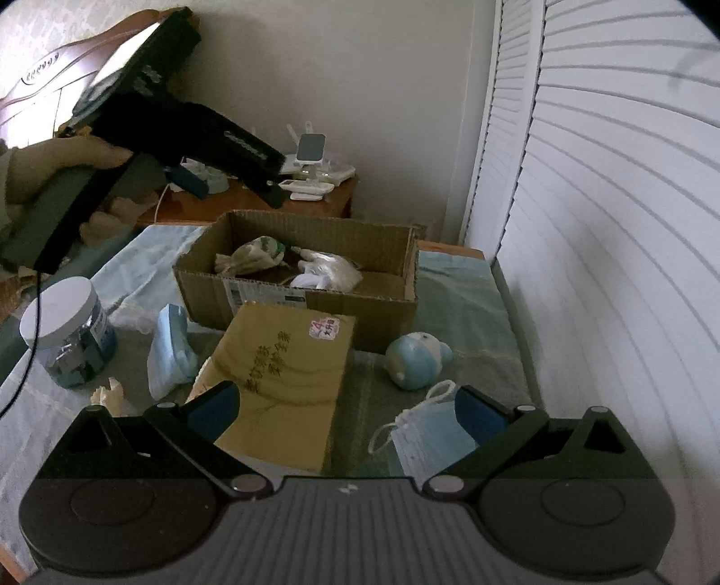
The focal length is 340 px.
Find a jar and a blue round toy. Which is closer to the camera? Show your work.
Jar: at (67, 333), depth: about 21.8 cm
Blue round toy: at (416, 360), depth: about 25.1 cm
Depths: 21.8 < 25.1
Closer: jar
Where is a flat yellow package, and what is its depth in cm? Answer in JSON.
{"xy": [287, 383], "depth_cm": 20.3}
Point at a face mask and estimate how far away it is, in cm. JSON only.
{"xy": [429, 438], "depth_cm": 17.3}
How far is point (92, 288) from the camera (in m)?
0.256
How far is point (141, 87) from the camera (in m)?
0.123
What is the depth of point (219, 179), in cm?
75.5
